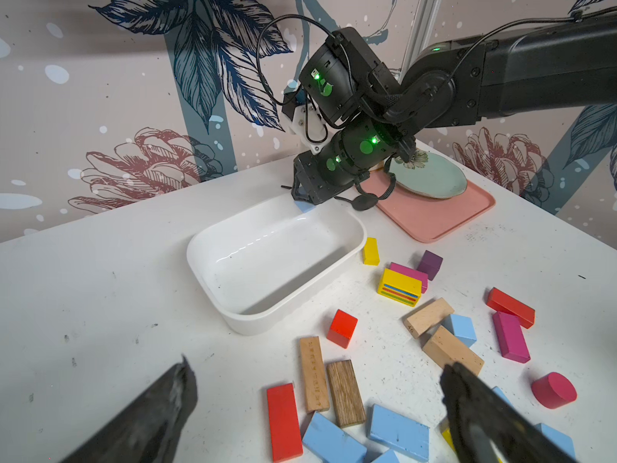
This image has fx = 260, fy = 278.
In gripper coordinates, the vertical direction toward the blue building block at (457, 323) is down.
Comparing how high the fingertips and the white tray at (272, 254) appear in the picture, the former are lower.
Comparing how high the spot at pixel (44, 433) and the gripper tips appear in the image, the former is lower.
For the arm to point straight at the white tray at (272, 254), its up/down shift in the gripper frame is 147 mm down.
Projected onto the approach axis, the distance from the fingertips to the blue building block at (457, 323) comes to 193 mm.
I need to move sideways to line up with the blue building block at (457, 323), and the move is 190 mm right.
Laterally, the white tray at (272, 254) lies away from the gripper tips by 72 mm left.
